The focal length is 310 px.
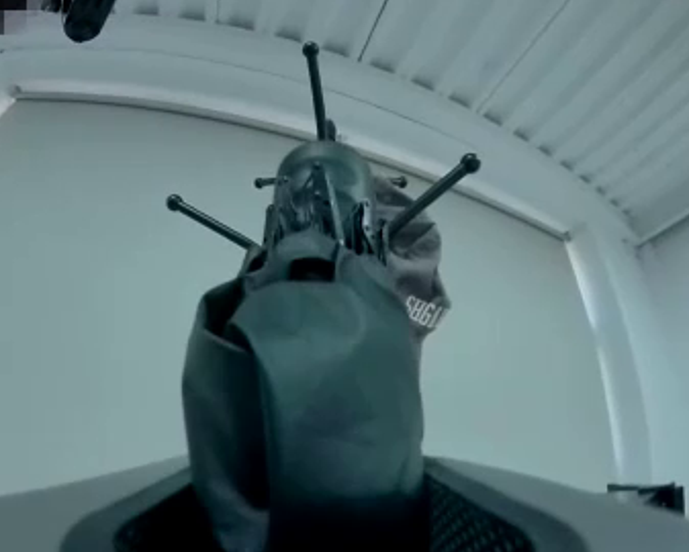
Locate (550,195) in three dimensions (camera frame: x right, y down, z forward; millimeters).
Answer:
(1354, -556, 1836)

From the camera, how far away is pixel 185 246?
38.70 inches

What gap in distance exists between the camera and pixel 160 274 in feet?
2.97

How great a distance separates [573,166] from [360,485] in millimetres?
2550

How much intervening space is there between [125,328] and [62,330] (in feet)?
0.66

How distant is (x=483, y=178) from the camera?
5.588 ft

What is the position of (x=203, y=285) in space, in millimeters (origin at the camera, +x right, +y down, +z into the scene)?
(-454, 24, 943)

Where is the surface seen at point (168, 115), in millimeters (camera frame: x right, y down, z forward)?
(-794, -759, 1246)

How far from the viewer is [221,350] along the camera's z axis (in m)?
0.07

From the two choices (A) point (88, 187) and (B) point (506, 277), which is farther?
(B) point (506, 277)

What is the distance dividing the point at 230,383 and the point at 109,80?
1762 mm

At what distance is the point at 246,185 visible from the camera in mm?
1202

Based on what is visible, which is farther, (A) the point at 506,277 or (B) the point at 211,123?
(A) the point at 506,277

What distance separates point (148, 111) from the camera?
3.994 feet

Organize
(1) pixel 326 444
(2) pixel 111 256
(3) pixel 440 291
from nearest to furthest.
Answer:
(1) pixel 326 444
(3) pixel 440 291
(2) pixel 111 256

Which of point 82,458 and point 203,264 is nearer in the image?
point 82,458

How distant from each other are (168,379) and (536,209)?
2188 millimetres

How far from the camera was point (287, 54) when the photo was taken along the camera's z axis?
130.7 centimetres

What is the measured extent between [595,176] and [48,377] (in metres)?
3.14

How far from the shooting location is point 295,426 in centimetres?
6.6

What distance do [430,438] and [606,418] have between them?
129.2 centimetres

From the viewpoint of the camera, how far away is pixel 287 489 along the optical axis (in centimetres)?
6.3

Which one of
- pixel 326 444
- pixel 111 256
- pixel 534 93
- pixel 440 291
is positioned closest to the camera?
pixel 326 444
